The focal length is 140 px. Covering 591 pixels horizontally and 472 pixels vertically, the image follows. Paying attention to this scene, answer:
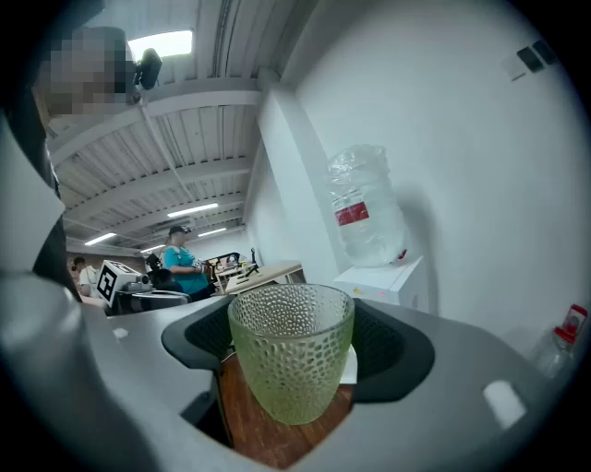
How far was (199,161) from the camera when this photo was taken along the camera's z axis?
7.291 feet

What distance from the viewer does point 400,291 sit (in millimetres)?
346

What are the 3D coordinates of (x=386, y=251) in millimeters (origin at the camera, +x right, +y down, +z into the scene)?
(324, 64, 449)

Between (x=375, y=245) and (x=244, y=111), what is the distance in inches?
95.89

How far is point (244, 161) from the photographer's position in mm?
2633

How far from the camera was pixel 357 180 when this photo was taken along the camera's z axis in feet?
1.453

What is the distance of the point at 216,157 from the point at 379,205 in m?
3.006

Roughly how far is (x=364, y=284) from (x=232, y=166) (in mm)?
2991

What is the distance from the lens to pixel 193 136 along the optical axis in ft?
5.397

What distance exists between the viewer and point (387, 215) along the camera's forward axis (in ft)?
1.430

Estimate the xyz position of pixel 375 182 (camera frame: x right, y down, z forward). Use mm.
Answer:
(269, -172, 422)

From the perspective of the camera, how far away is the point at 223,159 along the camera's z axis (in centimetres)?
246.1

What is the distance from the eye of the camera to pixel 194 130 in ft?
5.065

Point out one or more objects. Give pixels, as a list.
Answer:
- pale green dimpled glass cup (291,370)

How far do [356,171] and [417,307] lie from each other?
0.592 meters
